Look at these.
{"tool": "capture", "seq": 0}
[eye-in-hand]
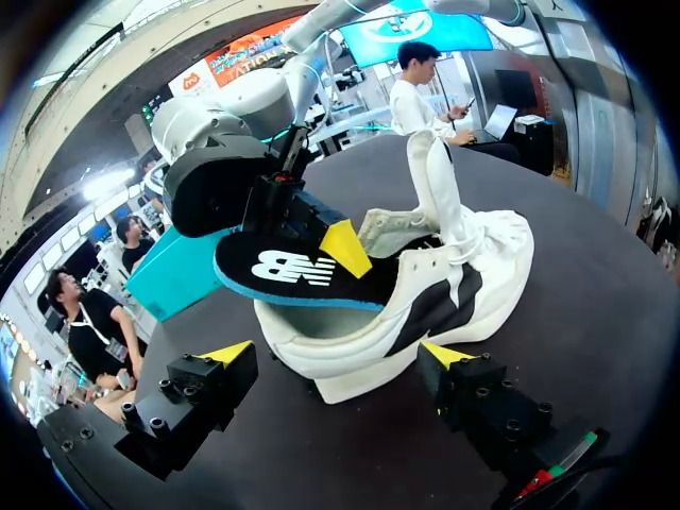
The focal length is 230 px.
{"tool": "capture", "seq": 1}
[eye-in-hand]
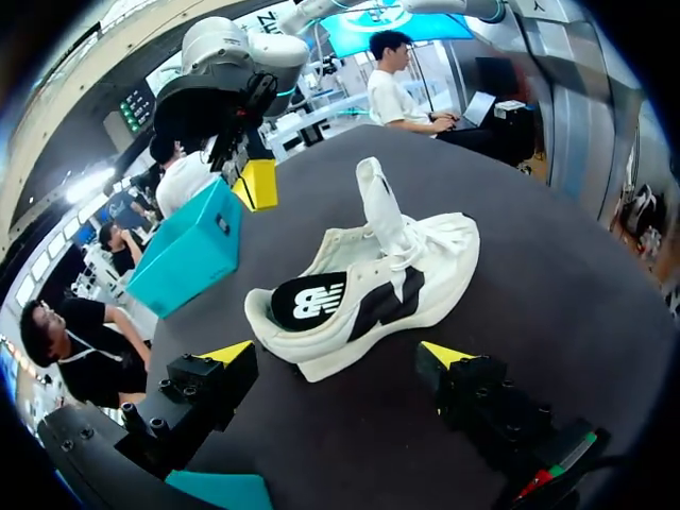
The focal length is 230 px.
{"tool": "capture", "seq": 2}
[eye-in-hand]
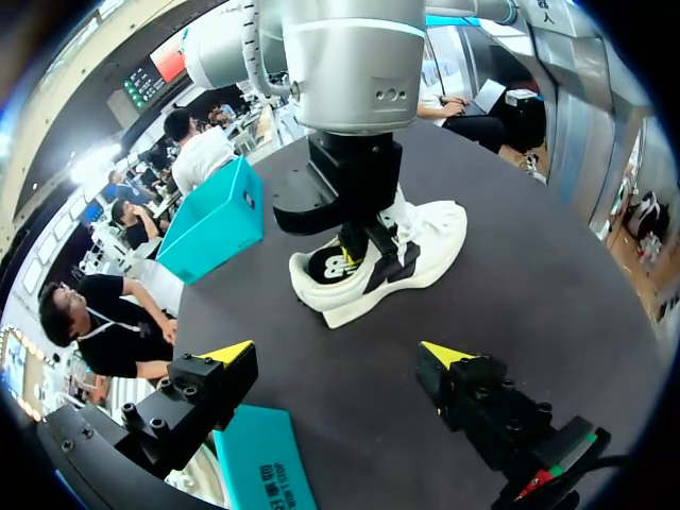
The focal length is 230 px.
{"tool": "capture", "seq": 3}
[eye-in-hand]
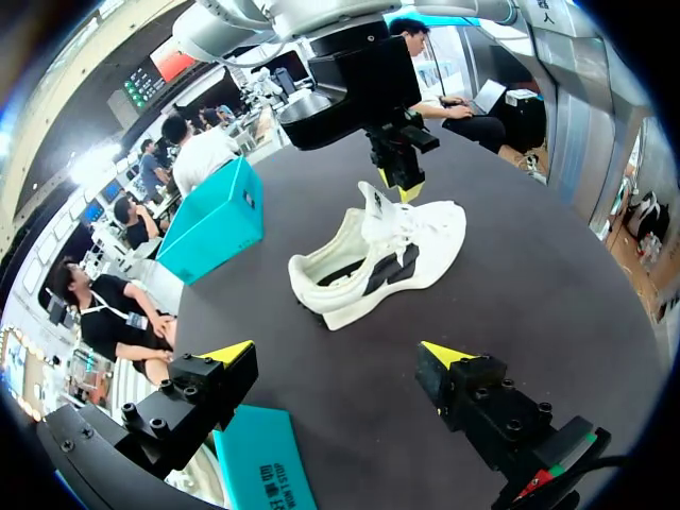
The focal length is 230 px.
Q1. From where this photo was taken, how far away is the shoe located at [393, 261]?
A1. Depth: 28.4 cm.

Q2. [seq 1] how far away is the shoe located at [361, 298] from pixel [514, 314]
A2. I get 18.6 cm.

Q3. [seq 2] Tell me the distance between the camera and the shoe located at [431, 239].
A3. Close to 29.2 cm.

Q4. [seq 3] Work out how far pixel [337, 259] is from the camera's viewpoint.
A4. Roughly 33.4 cm.

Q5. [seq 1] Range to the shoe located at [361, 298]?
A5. It's 18.7 cm away.

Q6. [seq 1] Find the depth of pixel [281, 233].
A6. I'd estimate 49.5 cm.

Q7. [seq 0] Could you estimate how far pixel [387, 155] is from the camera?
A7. 65.5 cm or so.

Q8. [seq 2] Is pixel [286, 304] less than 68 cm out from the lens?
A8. Yep.

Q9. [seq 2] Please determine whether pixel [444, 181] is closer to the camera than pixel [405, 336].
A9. Nope.

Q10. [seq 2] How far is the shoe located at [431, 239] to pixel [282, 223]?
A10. It comes to 20.6 cm.

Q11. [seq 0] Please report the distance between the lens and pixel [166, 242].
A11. It's roughly 57.2 cm from the lens.

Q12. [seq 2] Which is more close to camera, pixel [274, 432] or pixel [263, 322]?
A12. Looks like pixel [274, 432].

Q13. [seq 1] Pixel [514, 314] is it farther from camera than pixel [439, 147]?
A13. Nope.

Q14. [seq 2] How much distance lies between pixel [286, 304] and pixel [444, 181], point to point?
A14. About 42.1 cm, straight-line.

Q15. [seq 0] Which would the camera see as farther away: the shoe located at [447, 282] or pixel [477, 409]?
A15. I'd go with the shoe located at [447, 282].

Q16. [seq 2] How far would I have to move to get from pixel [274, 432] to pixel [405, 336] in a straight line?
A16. Straight line: 22.2 cm.

